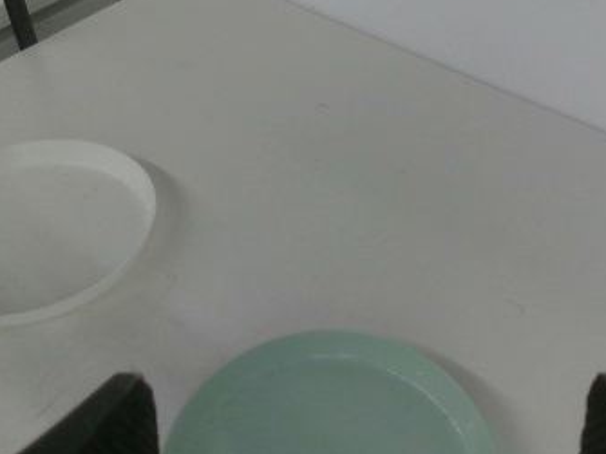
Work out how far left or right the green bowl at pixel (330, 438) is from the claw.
left 0.8 centimetres

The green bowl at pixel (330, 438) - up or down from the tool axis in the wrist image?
down

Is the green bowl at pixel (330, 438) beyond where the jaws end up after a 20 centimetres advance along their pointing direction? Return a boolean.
true

